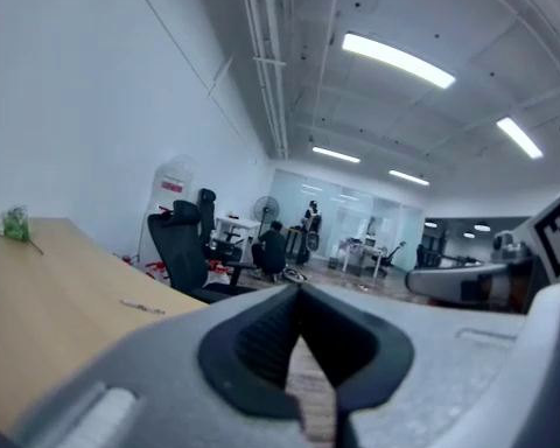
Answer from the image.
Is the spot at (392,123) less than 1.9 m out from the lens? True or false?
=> false
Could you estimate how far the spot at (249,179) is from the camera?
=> 4.10 m
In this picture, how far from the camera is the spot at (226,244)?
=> 2.23 m
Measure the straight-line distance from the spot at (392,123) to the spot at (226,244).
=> 4.44 m
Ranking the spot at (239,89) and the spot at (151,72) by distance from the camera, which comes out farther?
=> the spot at (239,89)
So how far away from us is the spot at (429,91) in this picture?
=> 1.93 m
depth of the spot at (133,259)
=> 1.16 m
